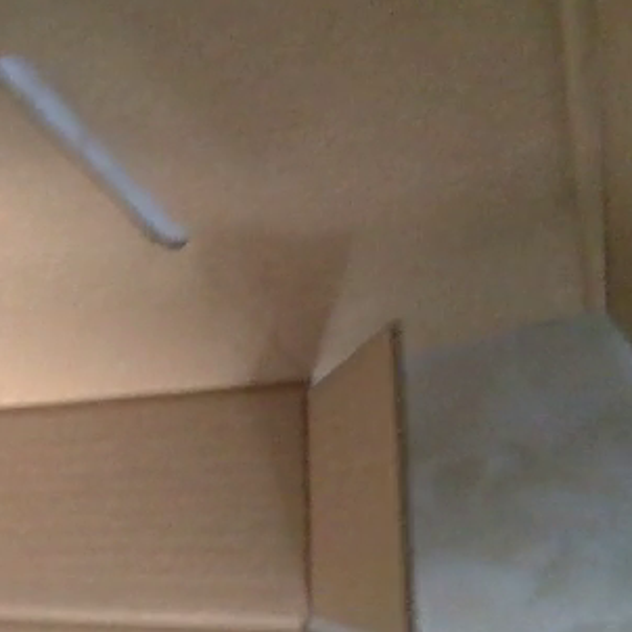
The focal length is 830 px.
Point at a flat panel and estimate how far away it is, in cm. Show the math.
Pixel: (68, 515)
Edge pixels: (44, 409), (44, 620)
Apparent size = 620 - 409 = 211 px
True size ≈ 4.8 cm
Distance from the camera = focal length * true size / apparent size = 830 * 4.8 / 211 = 18.9 cm
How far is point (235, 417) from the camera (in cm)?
17.0
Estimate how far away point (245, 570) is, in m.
0.165
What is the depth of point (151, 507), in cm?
17.6
